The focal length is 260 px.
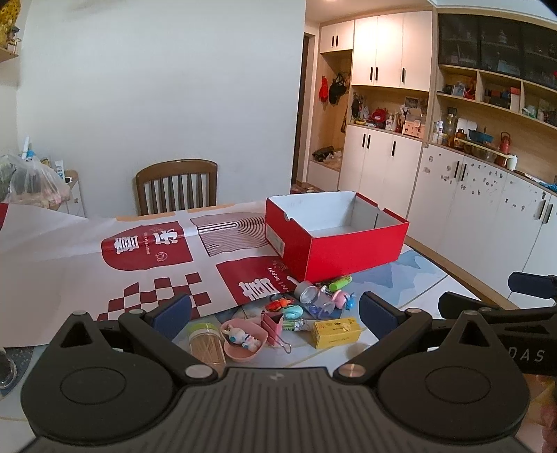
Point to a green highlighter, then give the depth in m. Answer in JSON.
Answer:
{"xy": [340, 282], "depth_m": 0.476}

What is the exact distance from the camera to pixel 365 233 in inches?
19.71

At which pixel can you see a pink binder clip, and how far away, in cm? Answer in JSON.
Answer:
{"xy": [273, 322], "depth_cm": 35.4}

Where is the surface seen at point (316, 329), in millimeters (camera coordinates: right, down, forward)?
(61, 145, 369)

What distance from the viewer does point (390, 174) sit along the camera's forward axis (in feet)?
7.69

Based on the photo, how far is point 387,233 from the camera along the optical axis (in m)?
0.54

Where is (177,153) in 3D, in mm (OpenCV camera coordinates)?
(-527, -419, 1287)

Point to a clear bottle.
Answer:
[315,296]

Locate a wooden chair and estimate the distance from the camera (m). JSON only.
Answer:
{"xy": [177, 186], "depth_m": 1.358}

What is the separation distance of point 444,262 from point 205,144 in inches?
83.08

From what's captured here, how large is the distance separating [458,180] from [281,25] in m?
1.75

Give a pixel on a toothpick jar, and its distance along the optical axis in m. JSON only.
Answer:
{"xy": [206, 343], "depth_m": 0.322}

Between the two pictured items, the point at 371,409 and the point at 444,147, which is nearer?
the point at 371,409

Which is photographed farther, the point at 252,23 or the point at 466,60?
the point at 466,60

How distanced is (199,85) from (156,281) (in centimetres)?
113.7

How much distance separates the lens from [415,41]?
1658 millimetres

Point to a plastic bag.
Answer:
[33, 185]

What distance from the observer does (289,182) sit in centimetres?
173.4

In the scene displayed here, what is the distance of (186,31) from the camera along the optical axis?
1.00m

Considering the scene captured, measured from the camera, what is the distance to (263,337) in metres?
0.36

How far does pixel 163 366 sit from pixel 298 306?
1.244 ft

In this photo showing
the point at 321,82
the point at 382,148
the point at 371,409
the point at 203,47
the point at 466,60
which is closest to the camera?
the point at 371,409

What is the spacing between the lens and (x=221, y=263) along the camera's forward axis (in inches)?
21.24
